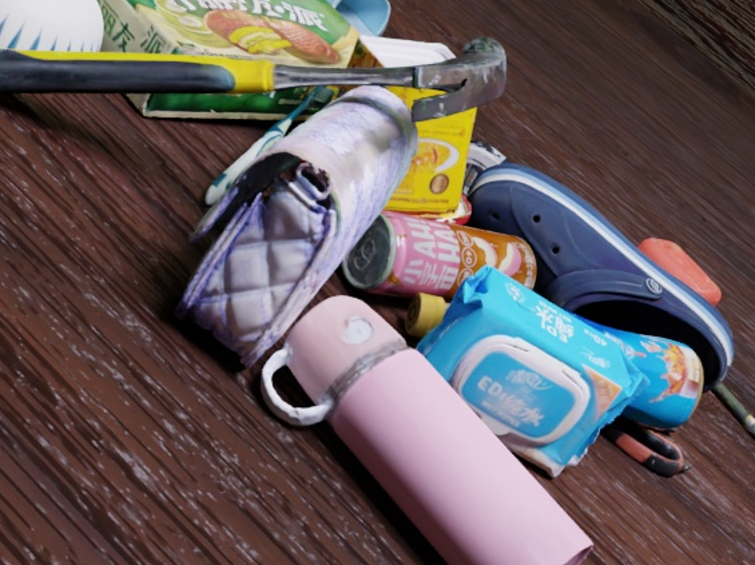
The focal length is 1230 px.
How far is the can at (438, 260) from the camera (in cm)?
87.9
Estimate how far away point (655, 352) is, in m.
0.83
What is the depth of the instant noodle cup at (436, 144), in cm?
91.1
